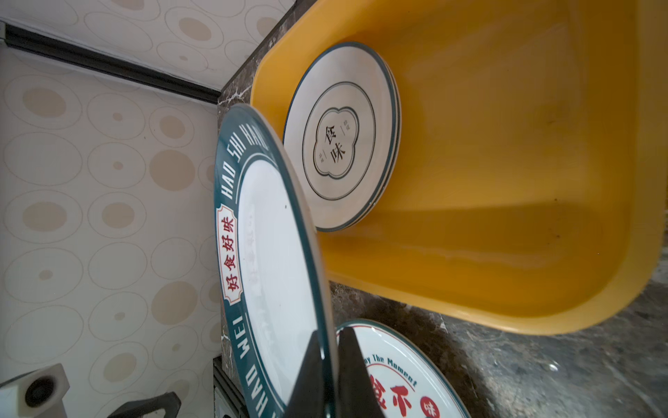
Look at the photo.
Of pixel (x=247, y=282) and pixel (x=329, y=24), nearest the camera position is pixel (x=247, y=282).
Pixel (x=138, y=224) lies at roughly 58.6 cm from the camera.
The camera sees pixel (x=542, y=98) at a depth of 16.0 cm.
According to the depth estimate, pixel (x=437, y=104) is 21.2 cm from the camera.
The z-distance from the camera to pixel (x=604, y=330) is 14.3 cm.
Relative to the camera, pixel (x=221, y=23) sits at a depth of 46.6 cm.
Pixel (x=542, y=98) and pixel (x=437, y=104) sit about 7.4 cm from each other.
